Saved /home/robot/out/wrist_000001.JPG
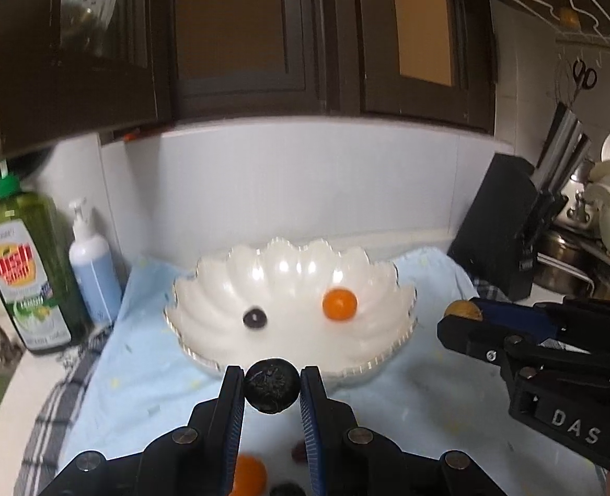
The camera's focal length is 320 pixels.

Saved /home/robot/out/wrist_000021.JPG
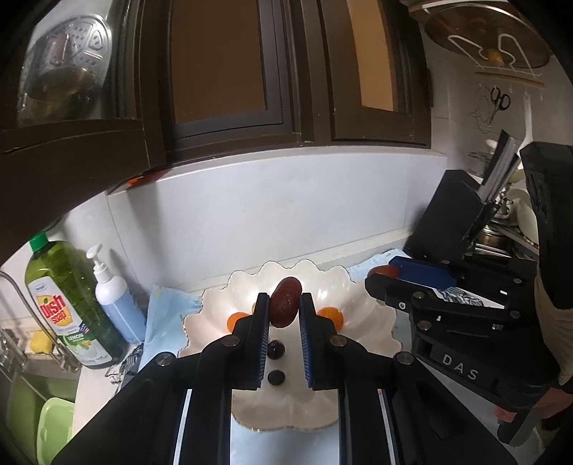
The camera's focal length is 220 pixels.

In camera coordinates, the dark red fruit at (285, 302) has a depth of 12 cm.
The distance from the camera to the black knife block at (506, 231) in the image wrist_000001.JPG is 44 cm.
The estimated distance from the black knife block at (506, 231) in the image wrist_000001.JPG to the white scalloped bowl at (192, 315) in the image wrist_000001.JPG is 47 cm.
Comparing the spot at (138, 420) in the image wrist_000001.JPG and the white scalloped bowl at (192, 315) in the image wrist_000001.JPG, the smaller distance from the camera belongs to the spot at (138, 420) in the image wrist_000001.JPG.
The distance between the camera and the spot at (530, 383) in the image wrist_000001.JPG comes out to 8 cm.
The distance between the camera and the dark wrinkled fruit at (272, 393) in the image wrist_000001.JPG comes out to 11 cm.
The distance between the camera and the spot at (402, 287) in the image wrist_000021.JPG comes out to 12 cm.
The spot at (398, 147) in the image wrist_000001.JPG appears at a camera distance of 50 cm.
